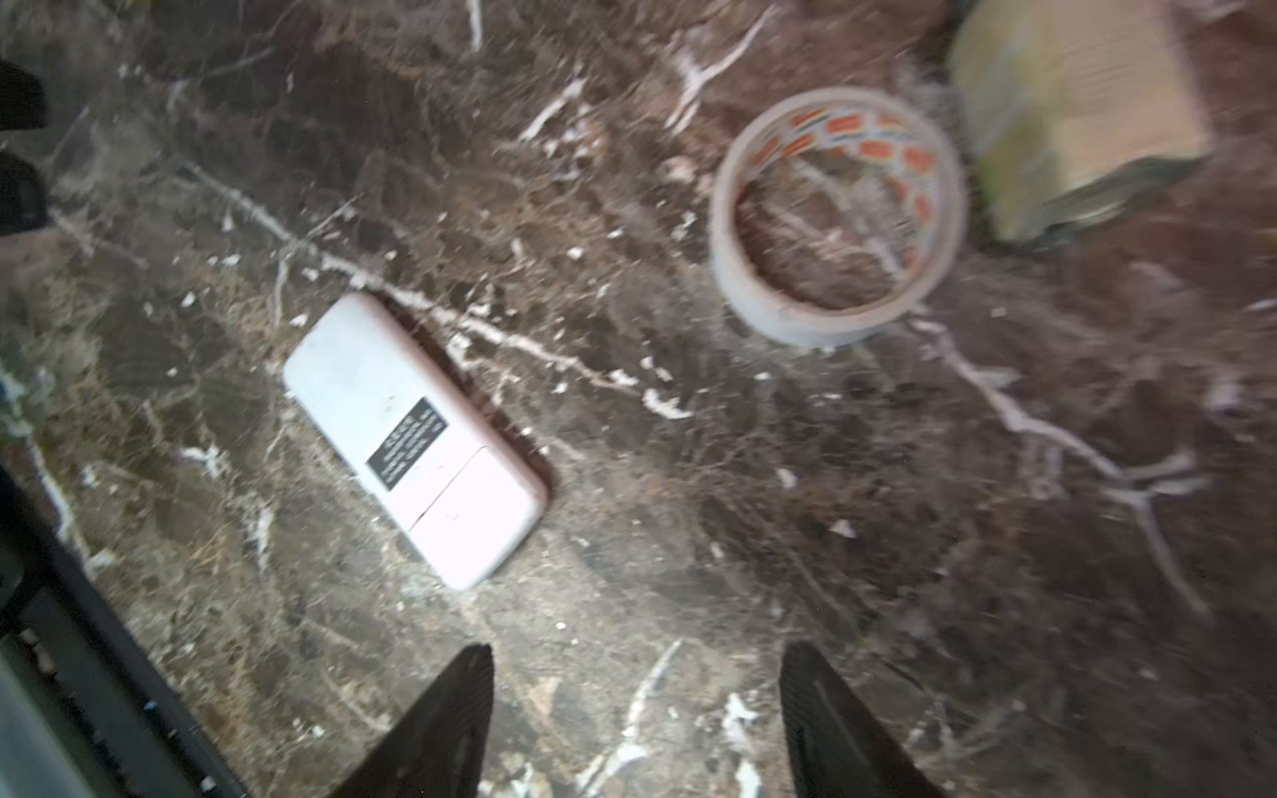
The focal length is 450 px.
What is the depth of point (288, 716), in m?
0.206
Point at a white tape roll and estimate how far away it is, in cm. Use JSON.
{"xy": [816, 324], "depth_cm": 16.7}
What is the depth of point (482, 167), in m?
0.221
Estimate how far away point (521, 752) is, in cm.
18.9
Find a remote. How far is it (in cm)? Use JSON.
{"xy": [414, 440], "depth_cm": 19.1}
